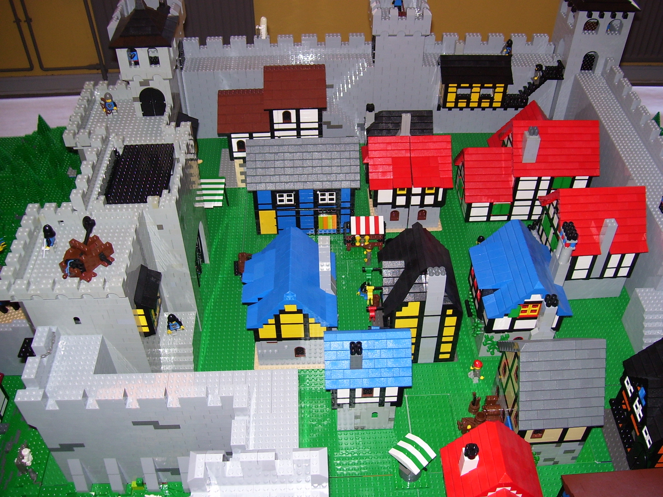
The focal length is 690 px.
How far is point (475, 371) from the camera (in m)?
1.017
